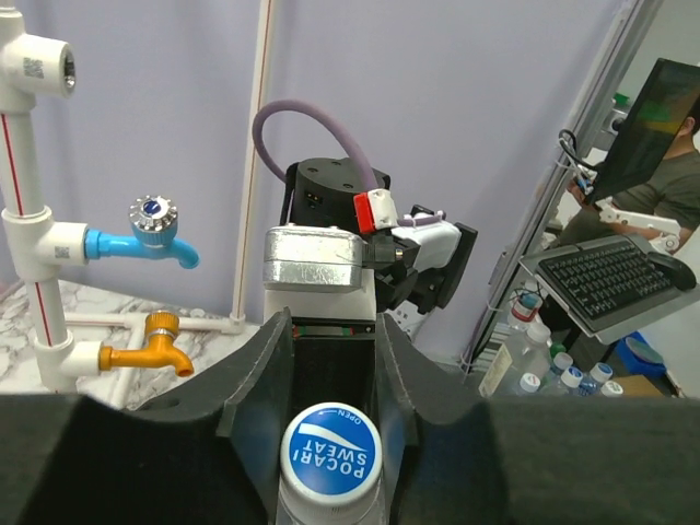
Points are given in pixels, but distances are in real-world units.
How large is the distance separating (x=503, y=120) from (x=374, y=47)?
0.842 feet

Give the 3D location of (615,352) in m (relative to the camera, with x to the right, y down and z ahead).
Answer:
(1.528, 0.497, 2.481)

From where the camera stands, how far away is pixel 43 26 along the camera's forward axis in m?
0.72

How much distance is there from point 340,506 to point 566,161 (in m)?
0.78

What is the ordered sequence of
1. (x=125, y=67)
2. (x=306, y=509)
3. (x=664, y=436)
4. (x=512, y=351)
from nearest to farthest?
(x=664, y=436)
(x=306, y=509)
(x=125, y=67)
(x=512, y=351)

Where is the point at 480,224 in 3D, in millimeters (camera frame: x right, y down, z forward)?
(255, -86, 861)

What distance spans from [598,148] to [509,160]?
5.80 inches

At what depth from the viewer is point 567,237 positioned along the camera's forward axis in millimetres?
1619

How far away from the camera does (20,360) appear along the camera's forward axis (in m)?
0.78

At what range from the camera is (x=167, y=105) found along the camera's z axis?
2.553ft

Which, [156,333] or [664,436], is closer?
[664,436]

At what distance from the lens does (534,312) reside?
3.834 ft

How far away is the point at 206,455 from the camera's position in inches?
2.38

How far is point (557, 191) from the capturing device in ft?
2.56

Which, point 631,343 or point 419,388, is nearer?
point 419,388

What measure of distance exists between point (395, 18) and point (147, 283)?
77.4 cm

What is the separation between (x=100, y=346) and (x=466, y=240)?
44.6 centimetres

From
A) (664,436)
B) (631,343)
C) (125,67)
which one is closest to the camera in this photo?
(664,436)

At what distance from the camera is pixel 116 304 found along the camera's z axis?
0.94 meters

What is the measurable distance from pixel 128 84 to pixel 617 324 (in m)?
0.94

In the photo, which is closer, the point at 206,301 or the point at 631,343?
the point at 206,301

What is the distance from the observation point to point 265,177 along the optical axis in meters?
0.84

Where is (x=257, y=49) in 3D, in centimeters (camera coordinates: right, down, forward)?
(-14.7, -33.4, 65.1)
